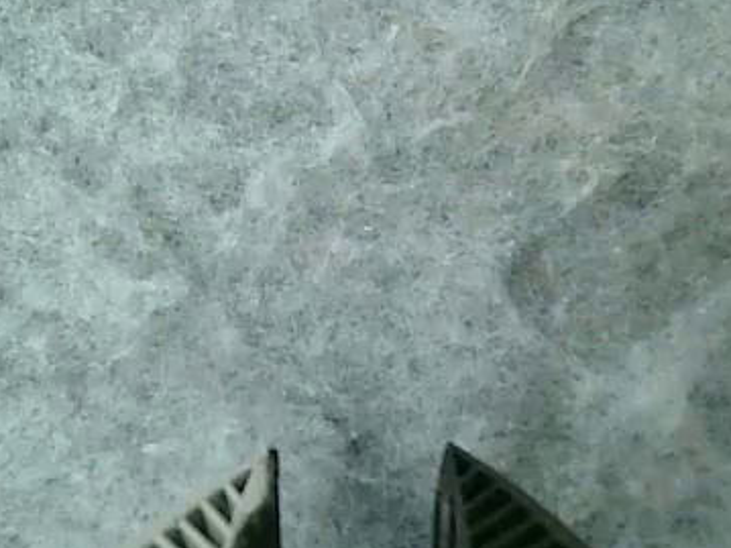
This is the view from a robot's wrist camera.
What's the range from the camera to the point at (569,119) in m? 0.17
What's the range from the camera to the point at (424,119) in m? 0.17
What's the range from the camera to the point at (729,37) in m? 0.17
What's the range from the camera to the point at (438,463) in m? 0.14
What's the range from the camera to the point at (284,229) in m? 0.16
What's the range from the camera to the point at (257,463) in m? 0.13
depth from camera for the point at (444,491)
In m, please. 0.12
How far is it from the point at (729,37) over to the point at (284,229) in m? 0.09
